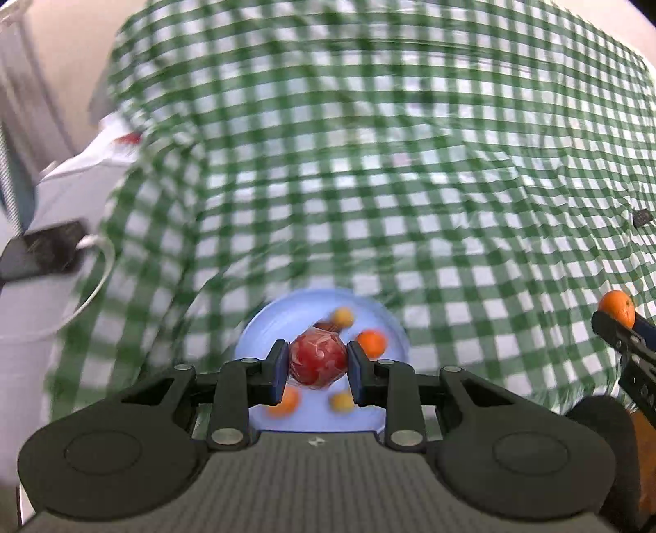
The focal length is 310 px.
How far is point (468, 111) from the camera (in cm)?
54.1
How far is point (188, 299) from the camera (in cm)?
40.4
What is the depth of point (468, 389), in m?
0.083
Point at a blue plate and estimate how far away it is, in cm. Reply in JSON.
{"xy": [290, 315], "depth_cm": 38.2}
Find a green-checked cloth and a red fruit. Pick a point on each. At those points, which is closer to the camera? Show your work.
Green-checked cloth: at (454, 163), depth ≈ 54.8 cm
Red fruit: at (317, 354), depth ≈ 13.9 cm
Compare the depths: 13.9 < 54.8
Closer to the camera: red fruit
